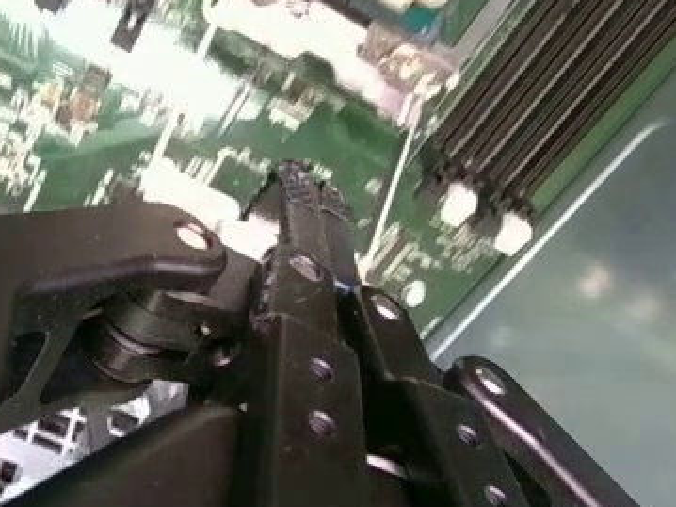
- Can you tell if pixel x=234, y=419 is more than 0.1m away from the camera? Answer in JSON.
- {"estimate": false}
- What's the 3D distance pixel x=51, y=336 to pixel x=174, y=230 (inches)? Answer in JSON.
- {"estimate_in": 1.1}
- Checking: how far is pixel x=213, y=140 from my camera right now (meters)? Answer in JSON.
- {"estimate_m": 0.220}
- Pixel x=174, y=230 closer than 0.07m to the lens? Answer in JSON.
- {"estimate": false}
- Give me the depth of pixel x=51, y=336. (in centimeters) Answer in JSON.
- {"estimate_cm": 9.2}
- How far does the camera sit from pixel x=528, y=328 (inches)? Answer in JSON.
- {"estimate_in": 9.1}
